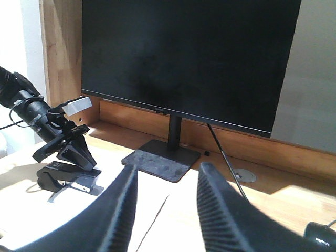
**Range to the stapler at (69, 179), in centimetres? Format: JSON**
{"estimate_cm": 56.1}

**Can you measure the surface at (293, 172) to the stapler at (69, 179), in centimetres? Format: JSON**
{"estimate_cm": 58.4}

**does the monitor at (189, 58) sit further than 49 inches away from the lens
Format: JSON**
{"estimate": false}

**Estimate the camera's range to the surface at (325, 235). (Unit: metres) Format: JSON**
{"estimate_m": 0.469}

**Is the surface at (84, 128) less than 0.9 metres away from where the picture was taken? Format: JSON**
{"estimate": true}

